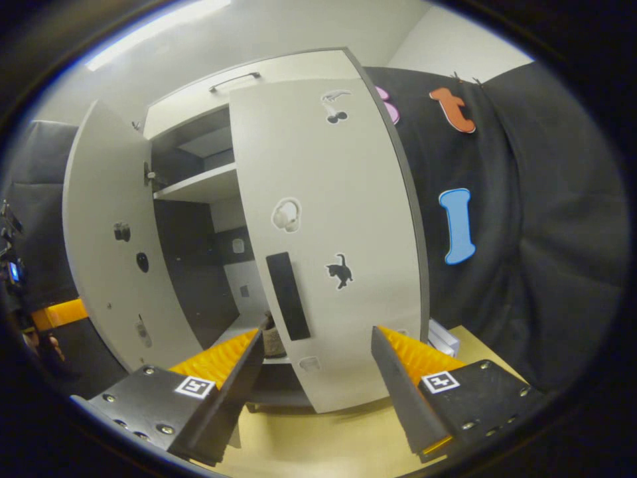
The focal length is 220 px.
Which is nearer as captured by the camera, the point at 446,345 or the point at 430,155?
the point at 446,345

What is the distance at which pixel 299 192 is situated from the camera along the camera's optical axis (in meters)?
0.335

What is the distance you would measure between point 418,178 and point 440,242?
265 millimetres

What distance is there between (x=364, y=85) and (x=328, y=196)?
11.08 inches

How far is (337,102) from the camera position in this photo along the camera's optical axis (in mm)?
318

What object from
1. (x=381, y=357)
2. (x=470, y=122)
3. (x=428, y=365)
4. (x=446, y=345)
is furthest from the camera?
(x=470, y=122)

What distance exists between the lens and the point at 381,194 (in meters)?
0.331

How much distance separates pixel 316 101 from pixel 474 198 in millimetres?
675

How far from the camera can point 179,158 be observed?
0.473m

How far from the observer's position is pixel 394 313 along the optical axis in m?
0.352

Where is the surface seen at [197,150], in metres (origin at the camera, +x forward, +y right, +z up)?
(0.532, -0.375, 0.317)

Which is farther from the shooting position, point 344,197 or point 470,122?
point 470,122

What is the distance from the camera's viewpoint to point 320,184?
333mm

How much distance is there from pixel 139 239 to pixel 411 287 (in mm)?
525

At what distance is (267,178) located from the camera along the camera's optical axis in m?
0.333

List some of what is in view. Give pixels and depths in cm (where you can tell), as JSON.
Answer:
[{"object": "pale wooden floor", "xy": [320, 445]}, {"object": "shelf", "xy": [200, 189], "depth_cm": 44.9}, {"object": "cabinet", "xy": [247, 72]}]

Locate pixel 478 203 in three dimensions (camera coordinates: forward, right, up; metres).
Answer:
(0.631, 0.609, 0.157)

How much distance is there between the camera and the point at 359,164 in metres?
0.327
